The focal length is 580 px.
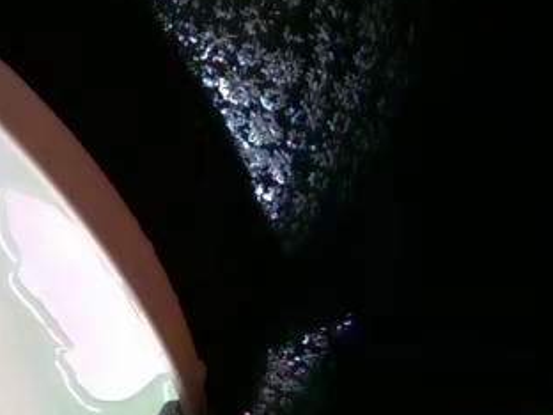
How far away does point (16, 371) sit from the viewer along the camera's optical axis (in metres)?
0.113

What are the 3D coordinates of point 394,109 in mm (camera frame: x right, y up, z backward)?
(15, 13, -78)

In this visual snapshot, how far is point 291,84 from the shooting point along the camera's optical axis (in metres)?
0.079

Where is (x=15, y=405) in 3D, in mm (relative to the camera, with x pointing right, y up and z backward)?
(-58, -44, -119)

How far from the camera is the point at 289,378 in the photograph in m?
0.101

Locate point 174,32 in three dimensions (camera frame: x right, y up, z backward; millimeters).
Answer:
(-14, 24, -79)

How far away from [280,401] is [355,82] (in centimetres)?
5.8

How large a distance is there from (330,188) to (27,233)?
51 millimetres

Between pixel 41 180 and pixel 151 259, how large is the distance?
0.066 ft

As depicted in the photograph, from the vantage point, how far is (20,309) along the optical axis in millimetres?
104

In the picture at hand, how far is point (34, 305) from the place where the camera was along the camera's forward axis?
102 mm

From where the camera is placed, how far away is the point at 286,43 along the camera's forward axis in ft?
0.252

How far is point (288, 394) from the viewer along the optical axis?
0.103 m

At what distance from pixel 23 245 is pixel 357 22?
6.5cm

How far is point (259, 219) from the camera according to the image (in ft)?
0.289

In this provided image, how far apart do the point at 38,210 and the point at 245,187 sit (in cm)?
3.5

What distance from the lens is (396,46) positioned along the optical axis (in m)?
0.074
